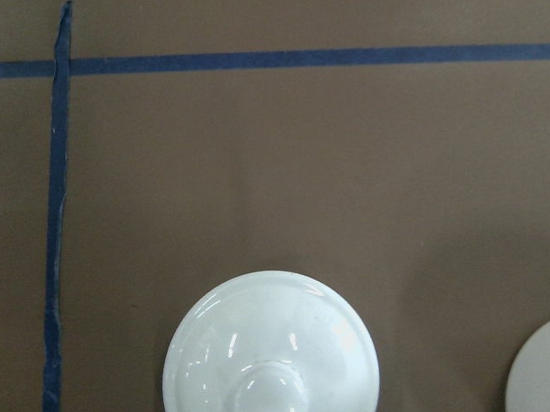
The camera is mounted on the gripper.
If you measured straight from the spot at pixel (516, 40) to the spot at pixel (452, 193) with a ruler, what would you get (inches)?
3.8 inches.
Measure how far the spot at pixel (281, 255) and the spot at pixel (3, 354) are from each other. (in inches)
6.2 inches.
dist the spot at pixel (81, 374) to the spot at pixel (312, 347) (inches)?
4.9 inches.
